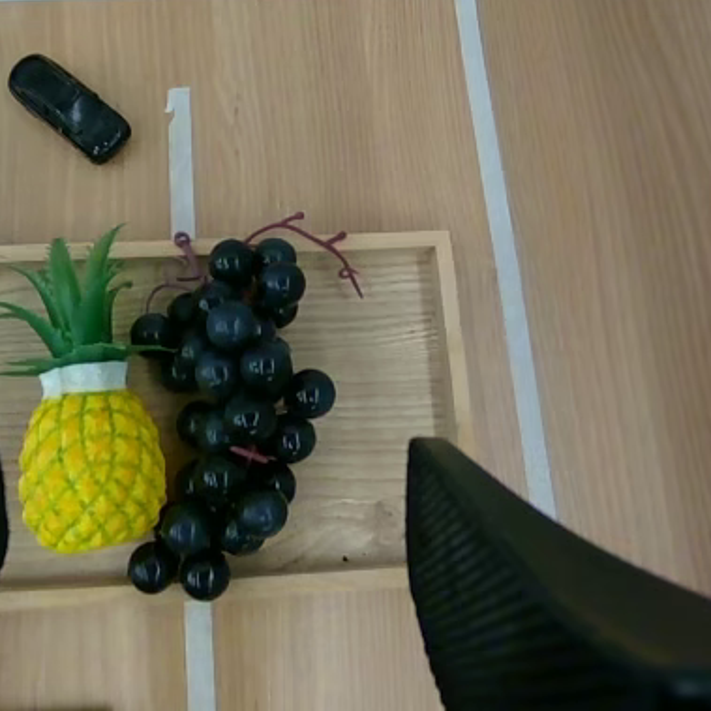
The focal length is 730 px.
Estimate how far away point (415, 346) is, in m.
0.35
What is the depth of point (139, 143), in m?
0.38
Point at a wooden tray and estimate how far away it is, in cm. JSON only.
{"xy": [391, 349], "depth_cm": 35.3}
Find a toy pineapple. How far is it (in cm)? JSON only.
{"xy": [90, 462], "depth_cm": 27.9}
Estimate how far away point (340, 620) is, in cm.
32.9
